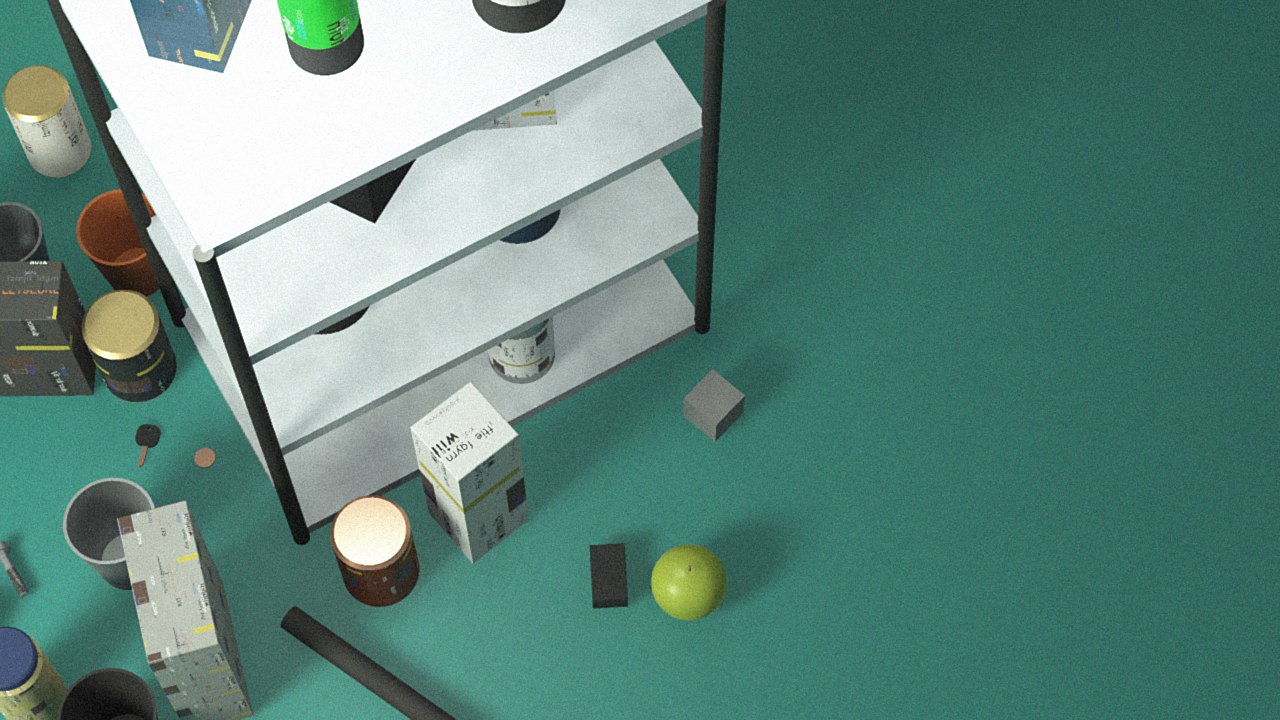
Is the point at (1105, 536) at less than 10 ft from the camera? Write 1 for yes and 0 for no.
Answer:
1
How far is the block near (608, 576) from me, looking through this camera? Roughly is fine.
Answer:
From the viewpoint of this photo, the block near (608, 576) is 8 ft away.
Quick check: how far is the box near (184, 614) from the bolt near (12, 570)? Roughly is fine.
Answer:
distance from the box near (184, 614) to the bolt near (12, 570) is roughly 1 ft
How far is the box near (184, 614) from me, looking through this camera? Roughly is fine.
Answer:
The estimated depth of the box near (184, 614) from the camera is 7 ft.
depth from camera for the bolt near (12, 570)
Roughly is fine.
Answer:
Seen from the camera, the bolt near (12, 570) lies at a depth of 8 ft.
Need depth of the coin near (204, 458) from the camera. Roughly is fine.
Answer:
Along the camera's viewing axis, the coin near (204, 458) is 8 ft out.
